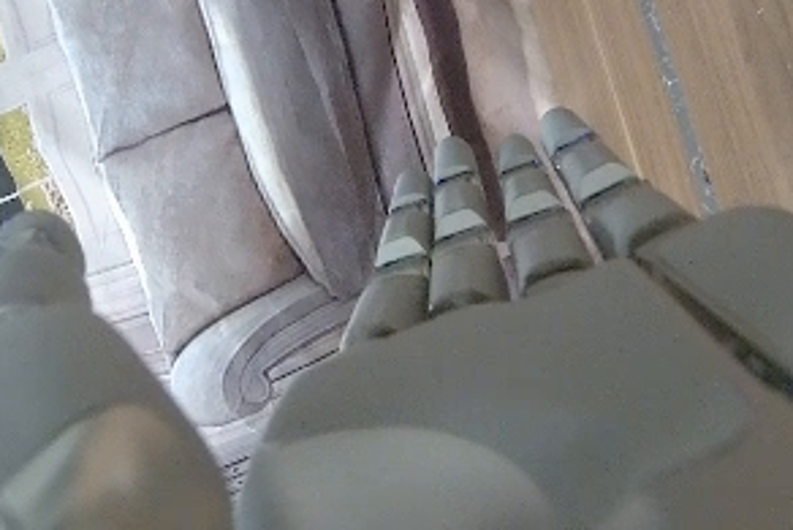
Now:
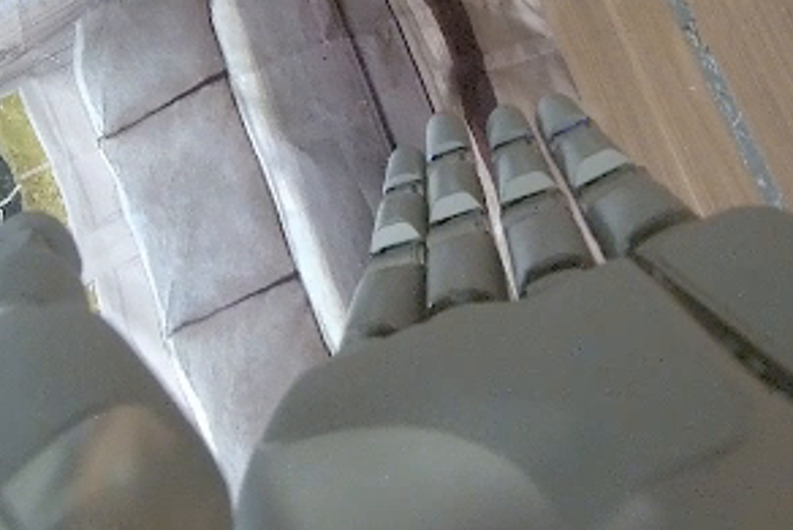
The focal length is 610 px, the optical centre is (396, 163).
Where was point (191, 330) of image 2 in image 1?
[122, 156]
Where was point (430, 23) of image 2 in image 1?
out of view
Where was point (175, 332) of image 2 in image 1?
[106, 157]
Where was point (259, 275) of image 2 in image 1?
[190, 106]
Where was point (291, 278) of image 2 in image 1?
[222, 110]
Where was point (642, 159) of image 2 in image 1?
[561, 9]
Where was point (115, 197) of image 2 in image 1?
[49, 20]
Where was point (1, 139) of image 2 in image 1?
out of view
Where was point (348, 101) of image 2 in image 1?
out of view
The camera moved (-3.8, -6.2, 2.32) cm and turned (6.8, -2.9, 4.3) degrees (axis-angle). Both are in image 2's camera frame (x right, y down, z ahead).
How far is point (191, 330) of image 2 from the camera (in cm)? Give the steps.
Match in image 1: (122, 156)
Lens distortion: small, but non-square pixels can throw off triangulation
Depth by eye ≈ 56.8 cm
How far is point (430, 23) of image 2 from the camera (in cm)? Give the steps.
Match in image 1: out of view, so can't triangulate
Depth by eye ≈ 58.9 cm
